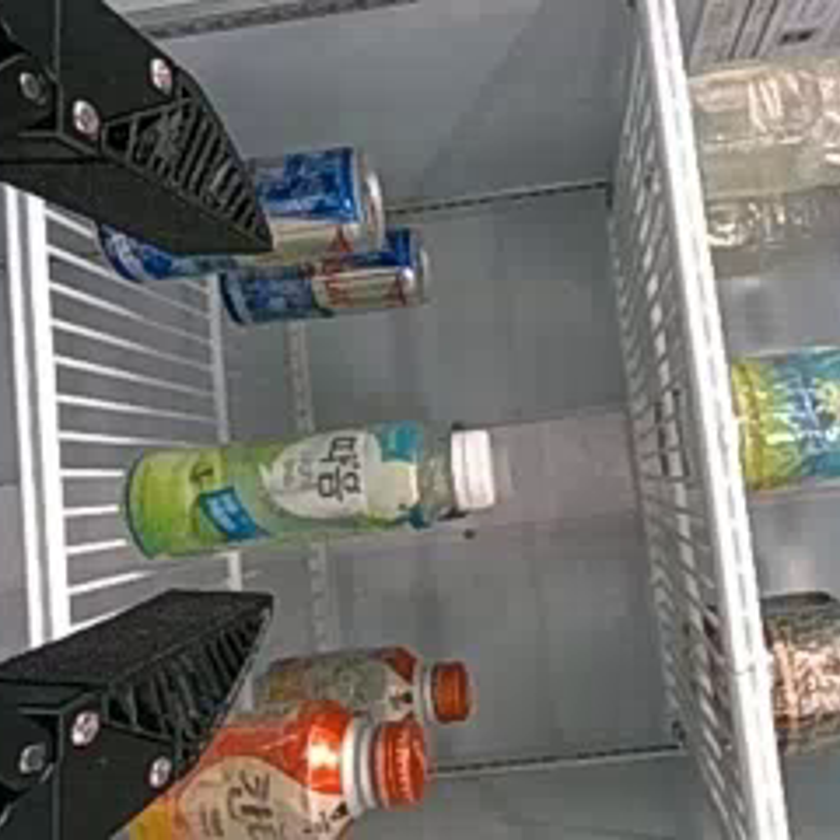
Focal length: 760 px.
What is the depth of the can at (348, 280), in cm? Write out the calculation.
Real span: about 13.5 cm
Edge pixels: (229, 310), (426, 262)
Span in pixels = sqrt((426 - 229)^2 + (310 - 262)^2) = 203 px
Distance = focal length * real span / span in pixels = 760 * 13.5 / 203 = 50.5 cm
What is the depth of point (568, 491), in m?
0.636
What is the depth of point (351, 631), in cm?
66.7
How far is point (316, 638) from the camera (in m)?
0.658
